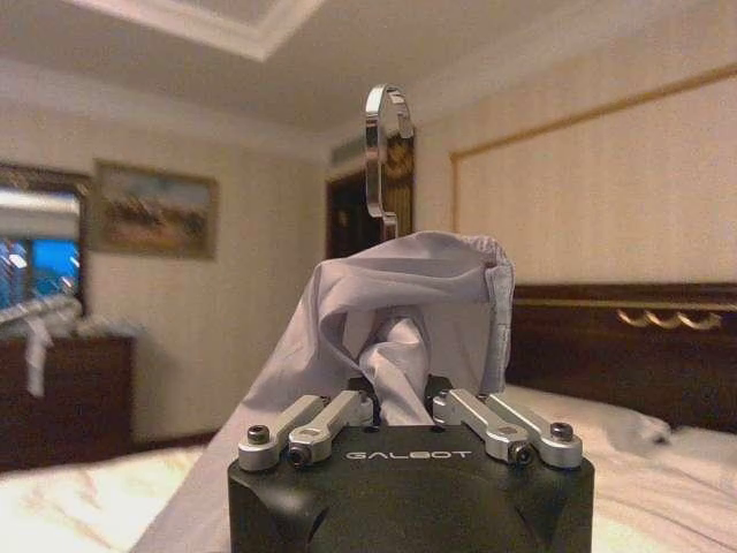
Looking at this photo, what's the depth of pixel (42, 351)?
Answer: 239.3 cm
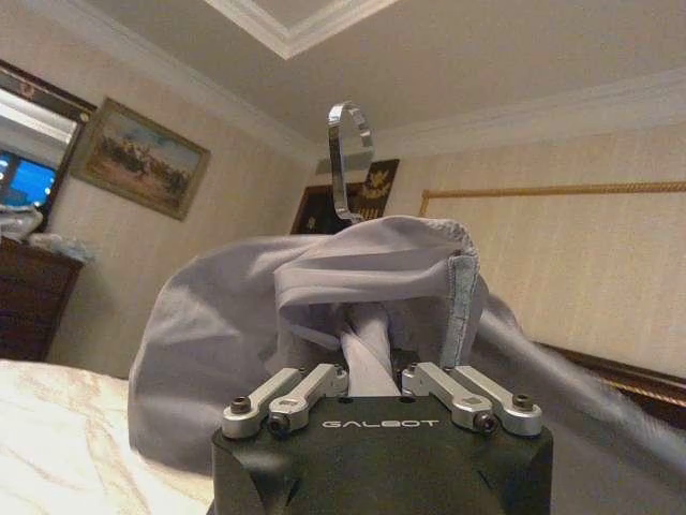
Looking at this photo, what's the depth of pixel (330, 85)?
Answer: 289.8 cm
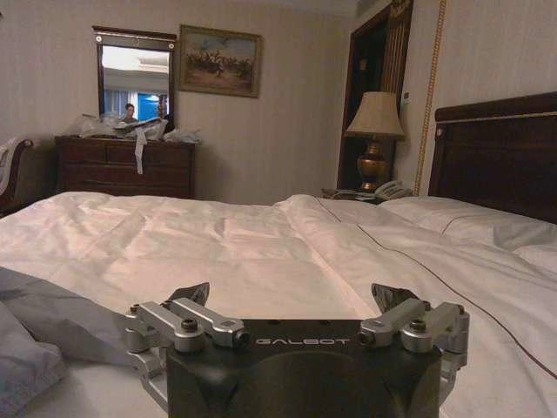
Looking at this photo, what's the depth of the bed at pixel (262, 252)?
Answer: 95.9 cm
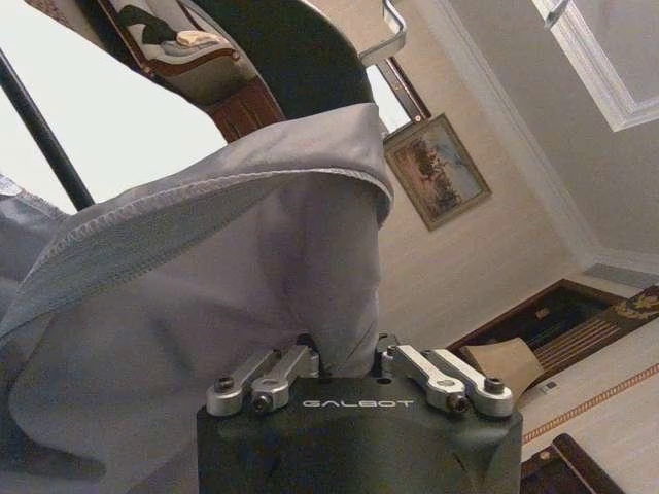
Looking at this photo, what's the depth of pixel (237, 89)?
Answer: 321.2 cm
